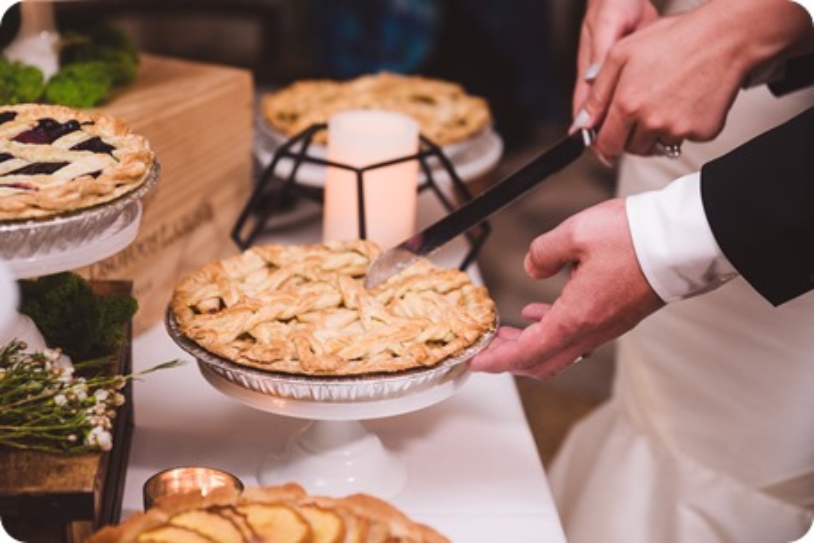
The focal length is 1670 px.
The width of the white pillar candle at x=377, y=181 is 0.08m.
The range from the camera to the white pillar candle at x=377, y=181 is 1.54m.
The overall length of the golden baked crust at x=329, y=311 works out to 0.24m.
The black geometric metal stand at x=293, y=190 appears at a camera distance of 1.62m.
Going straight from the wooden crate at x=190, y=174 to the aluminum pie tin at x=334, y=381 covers 0.45m.
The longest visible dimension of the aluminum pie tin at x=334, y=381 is 0.21m.
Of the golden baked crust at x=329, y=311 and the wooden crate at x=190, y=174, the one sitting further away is the wooden crate.
